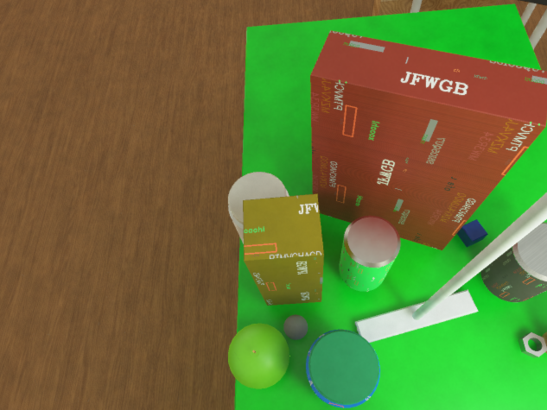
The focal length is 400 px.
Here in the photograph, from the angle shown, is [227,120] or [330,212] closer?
[330,212]

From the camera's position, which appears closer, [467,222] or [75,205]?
[467,222]

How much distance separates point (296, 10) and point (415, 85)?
1720mm

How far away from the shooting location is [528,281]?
469 mm

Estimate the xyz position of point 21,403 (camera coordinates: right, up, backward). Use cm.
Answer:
(-77.2, -60.9, -123.0)

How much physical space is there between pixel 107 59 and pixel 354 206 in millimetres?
1695

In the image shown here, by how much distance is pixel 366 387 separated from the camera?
0.413 meters

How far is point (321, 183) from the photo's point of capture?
54.0 centimetres

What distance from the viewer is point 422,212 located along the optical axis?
20.03 inches

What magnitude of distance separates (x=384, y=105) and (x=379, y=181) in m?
0.135

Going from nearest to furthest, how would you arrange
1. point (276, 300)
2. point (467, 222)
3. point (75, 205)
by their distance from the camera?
point (276, 300), point (467, 222), point (75, 205)

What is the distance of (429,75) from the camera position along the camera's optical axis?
35.3 centimetres

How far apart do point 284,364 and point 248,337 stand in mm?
55

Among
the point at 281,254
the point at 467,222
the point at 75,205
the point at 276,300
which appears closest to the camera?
the point at 281,254

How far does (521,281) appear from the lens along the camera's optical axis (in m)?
0.478

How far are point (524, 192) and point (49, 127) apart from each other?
1.751 meters

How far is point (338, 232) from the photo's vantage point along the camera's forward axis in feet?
2.007

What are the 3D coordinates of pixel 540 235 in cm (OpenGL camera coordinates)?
(31.1, -3.5, -46.9)

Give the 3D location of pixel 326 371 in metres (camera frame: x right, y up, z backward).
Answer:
(0.055, -0.176, -0.423)

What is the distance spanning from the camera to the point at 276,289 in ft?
1.621

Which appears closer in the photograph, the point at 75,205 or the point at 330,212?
the point at 330,212

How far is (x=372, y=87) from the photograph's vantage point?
0.353 metres

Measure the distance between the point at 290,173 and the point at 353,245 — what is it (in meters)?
0.227
